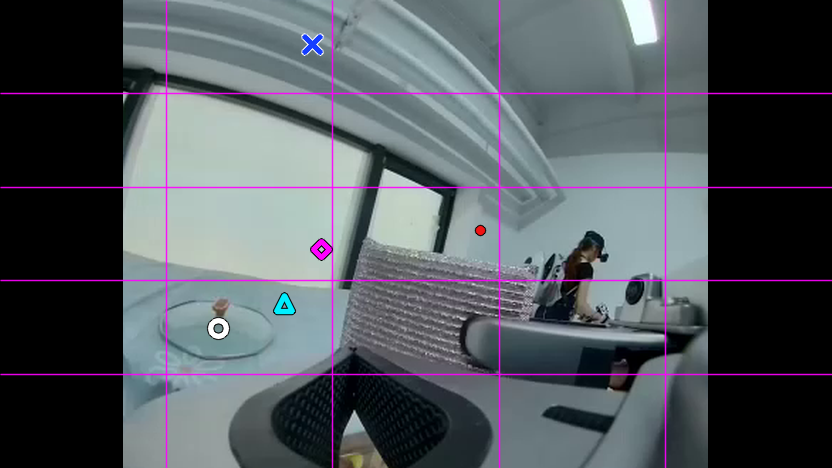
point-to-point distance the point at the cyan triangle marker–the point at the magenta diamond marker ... 75 cm.
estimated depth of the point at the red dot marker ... 203 cm.
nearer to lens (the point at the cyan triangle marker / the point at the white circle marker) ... The point at the white circle marker.
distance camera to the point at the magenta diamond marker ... 140 cm.
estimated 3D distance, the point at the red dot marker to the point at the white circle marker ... 200 cm.
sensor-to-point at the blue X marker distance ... 84 cm.
